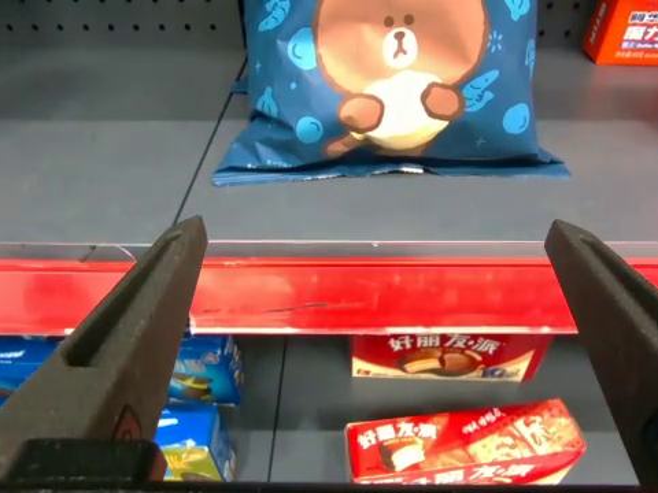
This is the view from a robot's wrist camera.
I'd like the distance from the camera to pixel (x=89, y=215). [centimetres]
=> approximately 25.7 centimetres
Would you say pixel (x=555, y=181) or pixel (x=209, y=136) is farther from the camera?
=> pixel (x=209, y=136)
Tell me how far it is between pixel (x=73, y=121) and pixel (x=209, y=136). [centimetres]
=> approximately 11.2 centimetres
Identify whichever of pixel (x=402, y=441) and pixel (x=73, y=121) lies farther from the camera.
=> pixel (x=402, y=441)
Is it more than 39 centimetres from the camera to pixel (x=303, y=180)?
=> no
